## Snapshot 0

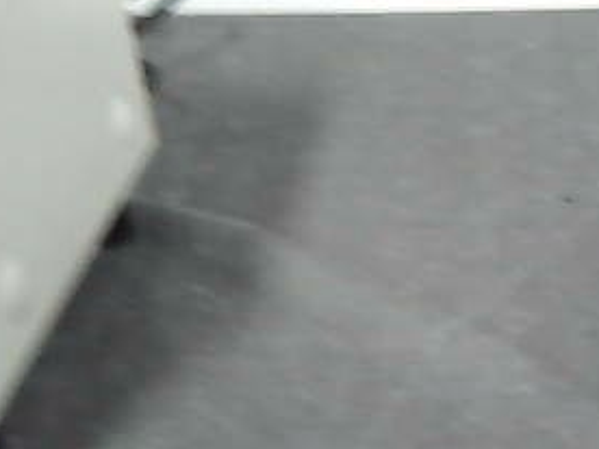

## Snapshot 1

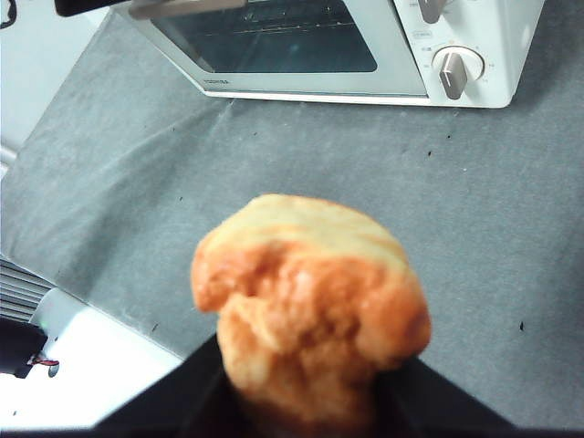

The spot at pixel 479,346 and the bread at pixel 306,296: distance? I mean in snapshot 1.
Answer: 26.4 cm
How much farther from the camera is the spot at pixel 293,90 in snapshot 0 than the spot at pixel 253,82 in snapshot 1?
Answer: 11.7 cm
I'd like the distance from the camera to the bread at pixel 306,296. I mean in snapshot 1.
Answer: 7.3 cm
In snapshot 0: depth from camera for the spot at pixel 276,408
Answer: 32.9 cm
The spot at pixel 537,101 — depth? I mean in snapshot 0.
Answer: 54.1 cm
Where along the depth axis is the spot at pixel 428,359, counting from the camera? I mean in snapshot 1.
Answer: 30.3 cm
